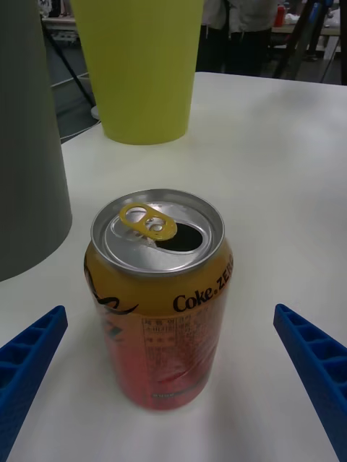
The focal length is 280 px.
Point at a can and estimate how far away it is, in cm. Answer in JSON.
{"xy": [159, 281], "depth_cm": 10.2}
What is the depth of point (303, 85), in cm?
79.7
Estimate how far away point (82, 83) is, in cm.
326.0
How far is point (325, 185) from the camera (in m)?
0.38
